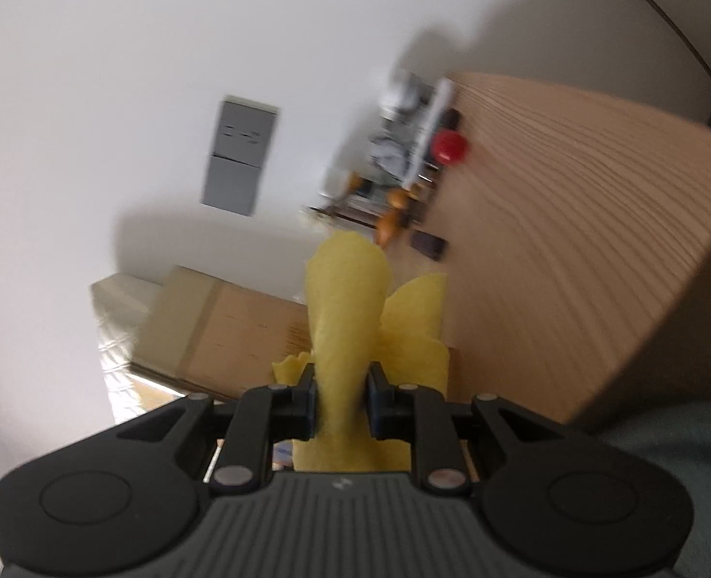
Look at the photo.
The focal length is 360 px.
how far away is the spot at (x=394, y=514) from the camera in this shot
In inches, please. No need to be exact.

2 inches

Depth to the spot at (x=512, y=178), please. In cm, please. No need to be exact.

21 centimetres

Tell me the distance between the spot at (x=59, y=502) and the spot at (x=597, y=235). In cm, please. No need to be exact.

18 centimetres

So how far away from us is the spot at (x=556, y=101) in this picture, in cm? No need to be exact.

17 centimetres

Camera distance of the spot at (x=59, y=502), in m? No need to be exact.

0.04 metres

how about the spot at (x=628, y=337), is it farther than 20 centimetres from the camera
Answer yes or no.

no

